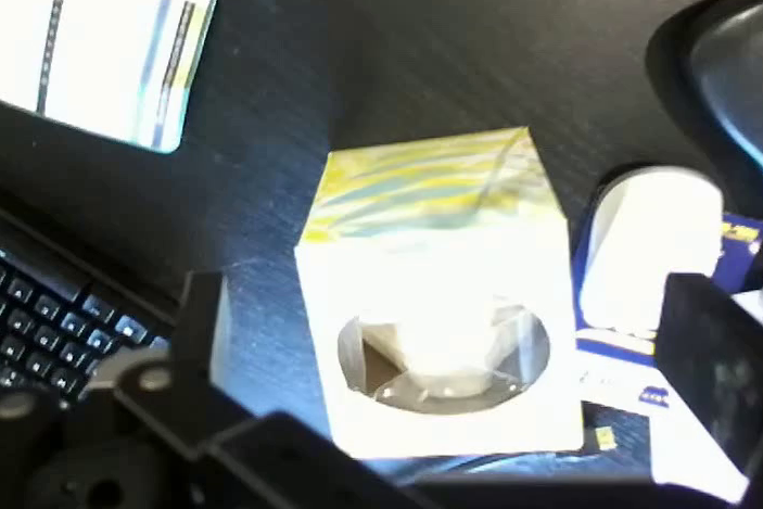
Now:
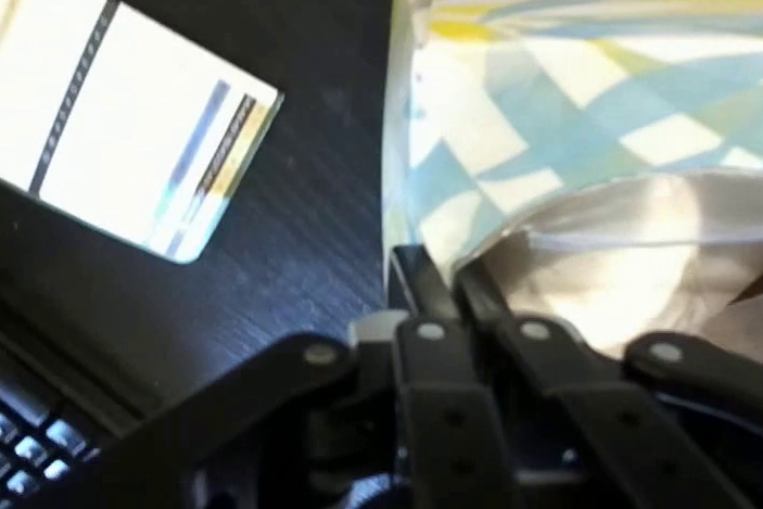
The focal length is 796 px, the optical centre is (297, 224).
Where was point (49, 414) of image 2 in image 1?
[81, 291]
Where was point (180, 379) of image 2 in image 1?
[187, 256]
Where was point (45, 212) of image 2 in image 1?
[53, 127]
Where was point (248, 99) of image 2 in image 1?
[188, 4]
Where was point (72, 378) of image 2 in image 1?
[97, 262]
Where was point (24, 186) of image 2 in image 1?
[32, 107]
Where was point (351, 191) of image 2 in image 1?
[285, 68]
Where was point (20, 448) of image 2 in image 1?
[64, 323]
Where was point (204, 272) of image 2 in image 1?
[187, 158]
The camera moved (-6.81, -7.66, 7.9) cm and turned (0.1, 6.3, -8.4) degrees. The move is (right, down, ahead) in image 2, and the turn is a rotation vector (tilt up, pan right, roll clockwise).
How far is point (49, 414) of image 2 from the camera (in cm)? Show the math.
In image 1: (81, 291)
Lens distortion: small
With the camera's turn undone = (81, 291) rotated by (-0.1, -6.3, 8.4) degrees = (-24, 255)
Shift in y = 255 - 414 = -159 px
Pixels from centre = 255 - 224 = 31 px
Depth = (focal length · move down - pixels from centre · move ahead) / shift = (796 · (-7.66) - 31 · 7.9) / (-159) = (-6097.36 - 244.9) / (-159) = -6342.26 / (-159) = 39.9 cm
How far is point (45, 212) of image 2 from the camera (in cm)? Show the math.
In image 1: (53, 127)
Lens distortion: small
With the camera's turn undone = (53, 127) rotated by (-0.1, -6.3, 8.4) degrees = (-28, 82)
Shift in y = 82 - 212 = -130 px
Pixels from centre = 82 - 224 = -142 px
Depth = (focal length · move down - pixels from centre · move ahead) / shift = (796 · (-7.66) - (-142) · 7.9) / (-130) = (-6097.36 - (-1121.8)) / (-130) = -4975.56 / (-130) = 38.3 cm
